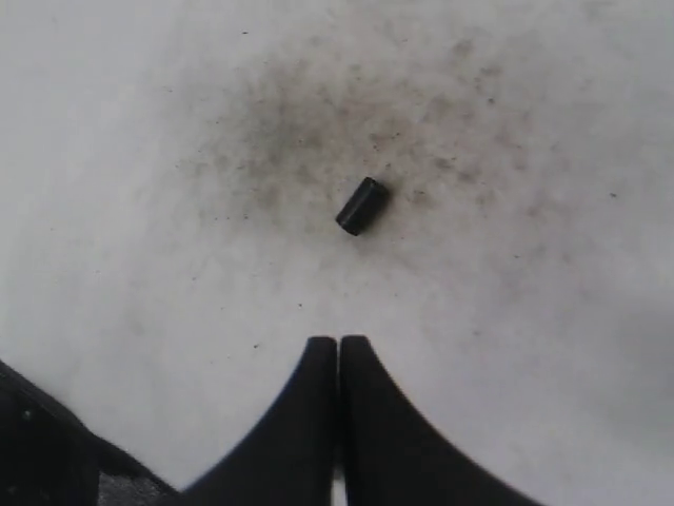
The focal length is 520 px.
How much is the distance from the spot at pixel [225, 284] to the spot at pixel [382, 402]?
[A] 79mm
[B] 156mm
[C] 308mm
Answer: C
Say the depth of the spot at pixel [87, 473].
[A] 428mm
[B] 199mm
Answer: A
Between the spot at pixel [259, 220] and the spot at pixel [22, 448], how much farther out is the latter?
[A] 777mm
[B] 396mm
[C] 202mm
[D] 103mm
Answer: D
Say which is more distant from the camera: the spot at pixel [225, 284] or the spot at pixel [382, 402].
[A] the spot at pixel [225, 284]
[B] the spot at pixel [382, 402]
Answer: A
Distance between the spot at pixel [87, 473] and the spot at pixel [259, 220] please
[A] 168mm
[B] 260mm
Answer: B
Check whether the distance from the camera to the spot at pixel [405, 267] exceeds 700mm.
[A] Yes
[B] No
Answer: B
